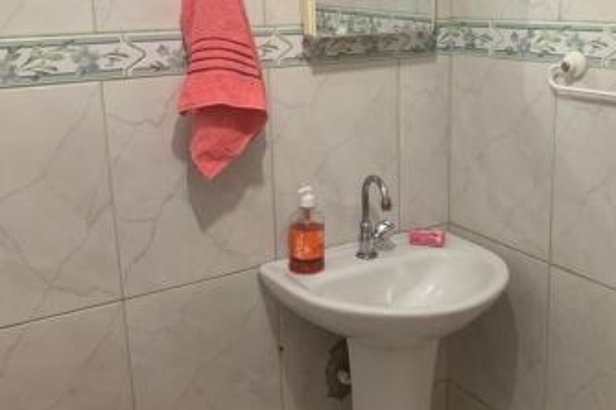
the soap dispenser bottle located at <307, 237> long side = 0.6 ft
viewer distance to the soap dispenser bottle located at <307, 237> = 6.1 ft
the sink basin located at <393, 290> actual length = 1.5 ft
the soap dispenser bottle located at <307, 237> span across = 0.2 ft
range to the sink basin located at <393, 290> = 6.4 ft
